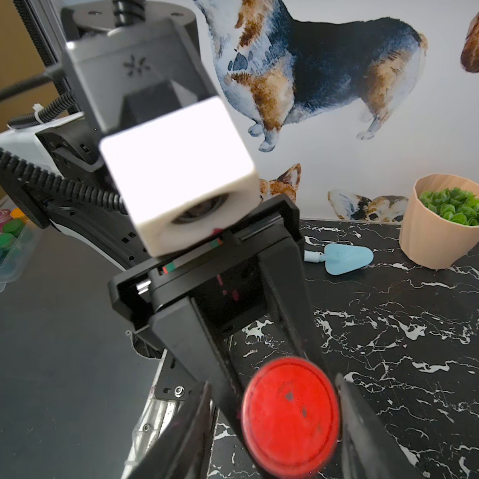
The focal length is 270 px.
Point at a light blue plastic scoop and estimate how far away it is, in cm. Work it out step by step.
Pixel: (343, 258)
Opposite edges: (339, 243), (339, 274)
Apparent span = 274 - 243 = 31 px
True span ≈ 5.9 cm
Depth = focal length * true span / apparent span = 270 * 5.9 / 31 = 51.4 cm
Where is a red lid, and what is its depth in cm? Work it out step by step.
Pixel: (289, 414)
Opposite edges: (242, 425), (338, 409)
Apparent span = sqrt((338 - 242)^2 + (425 - 409)^2) = 97 px
True span ≈ 3.1 cm
Depth = focal length * true span / apparent span = 270 * 3.1 / 97 = 8.6 cm
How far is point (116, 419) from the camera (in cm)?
34.8
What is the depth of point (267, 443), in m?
0.08
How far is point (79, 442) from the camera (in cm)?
33.2
